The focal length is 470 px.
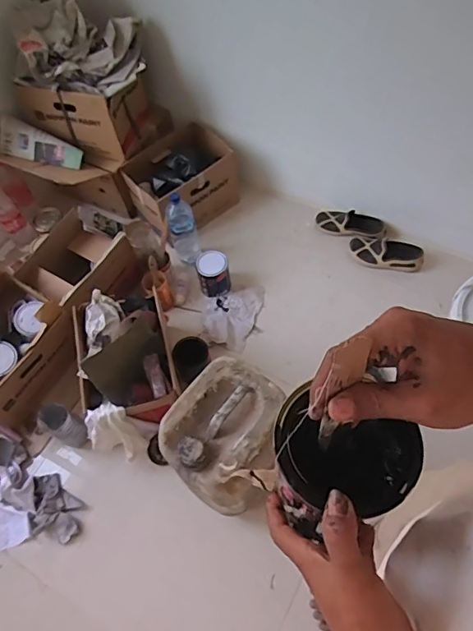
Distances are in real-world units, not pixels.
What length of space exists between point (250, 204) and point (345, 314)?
0.551 m

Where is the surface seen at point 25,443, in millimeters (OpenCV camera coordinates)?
(-620, 374, 1383)

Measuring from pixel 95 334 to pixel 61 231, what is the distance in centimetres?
42.6

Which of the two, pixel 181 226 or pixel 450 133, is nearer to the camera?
pixel 450 133

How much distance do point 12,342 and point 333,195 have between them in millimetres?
1150

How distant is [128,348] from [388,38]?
3.032 ft

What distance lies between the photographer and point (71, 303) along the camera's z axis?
1.329m

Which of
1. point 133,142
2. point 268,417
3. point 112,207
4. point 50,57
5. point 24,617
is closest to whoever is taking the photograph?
point 268,417

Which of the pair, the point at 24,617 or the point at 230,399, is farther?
the point at 24,617

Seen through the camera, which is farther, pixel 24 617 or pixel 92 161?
pixel 92 161

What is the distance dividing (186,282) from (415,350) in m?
1.405

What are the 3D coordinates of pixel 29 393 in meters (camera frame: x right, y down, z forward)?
(-0.592, 0.222, 1.346)

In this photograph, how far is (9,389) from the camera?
1.297m

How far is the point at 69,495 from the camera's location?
1.296m

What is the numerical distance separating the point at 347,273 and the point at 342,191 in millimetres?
290

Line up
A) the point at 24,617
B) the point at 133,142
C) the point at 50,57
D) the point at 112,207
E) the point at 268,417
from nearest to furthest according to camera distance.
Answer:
the point at 268,417 < the point at 24,617 < the point at 50,57 < the point at 133,142 < the point at 112,207

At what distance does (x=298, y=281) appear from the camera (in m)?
1.596

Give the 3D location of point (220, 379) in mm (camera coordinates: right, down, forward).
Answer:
(-35, 143, 1043)

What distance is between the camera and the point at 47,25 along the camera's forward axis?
1450mm

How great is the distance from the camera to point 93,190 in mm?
1741

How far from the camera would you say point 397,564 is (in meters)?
0.414

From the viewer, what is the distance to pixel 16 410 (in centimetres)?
134.8

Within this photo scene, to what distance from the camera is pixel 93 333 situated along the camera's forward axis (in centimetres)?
127.4
